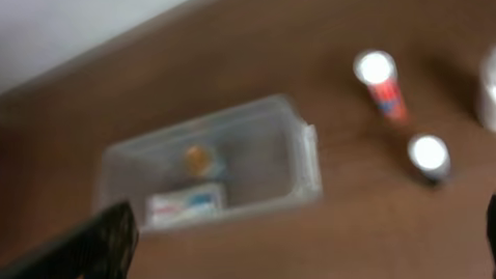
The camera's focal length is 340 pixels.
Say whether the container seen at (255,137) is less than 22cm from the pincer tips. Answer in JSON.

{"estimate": false}

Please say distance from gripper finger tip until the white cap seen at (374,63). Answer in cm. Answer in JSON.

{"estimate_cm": 26.9}

